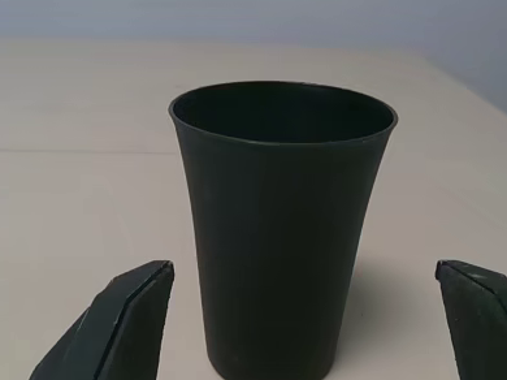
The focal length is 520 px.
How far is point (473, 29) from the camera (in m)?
1.112
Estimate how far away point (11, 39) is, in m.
1.002
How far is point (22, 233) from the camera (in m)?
0.340
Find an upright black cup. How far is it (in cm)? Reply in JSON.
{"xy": [282, 236], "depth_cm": 18.2}
